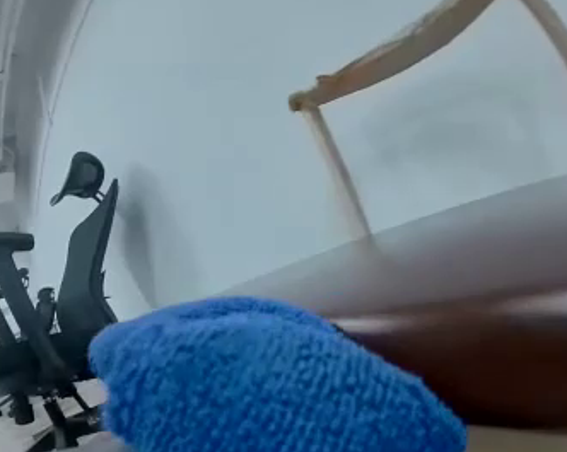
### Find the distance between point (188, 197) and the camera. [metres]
0.805m

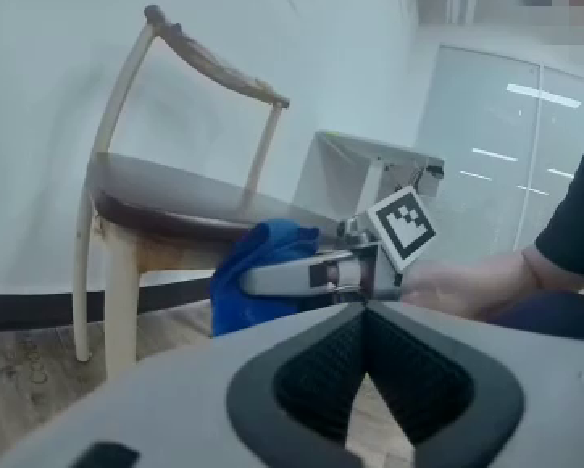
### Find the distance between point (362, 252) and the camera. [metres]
0.216m

